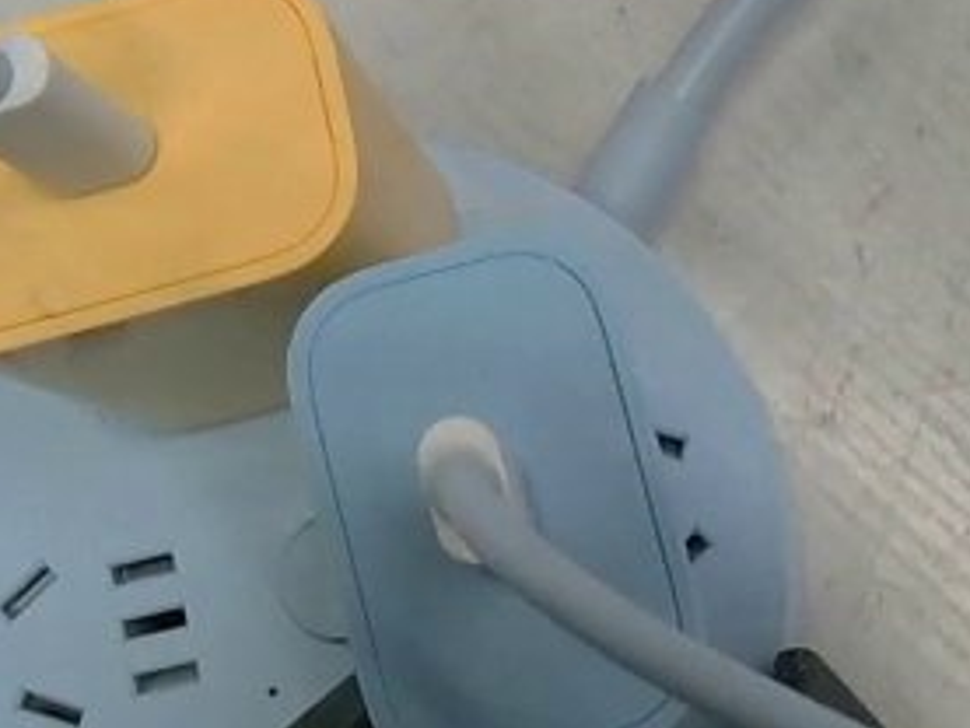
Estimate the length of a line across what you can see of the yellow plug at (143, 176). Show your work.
Actual span ≈ 4.2 cm
Edges: (92, 4), (215, 420)
Span in the image = sqrt((215 - 92)^2 + (420 - 4)^2) = 434 px
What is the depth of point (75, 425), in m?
0.154
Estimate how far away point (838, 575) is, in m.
0.175
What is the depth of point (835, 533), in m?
0.176
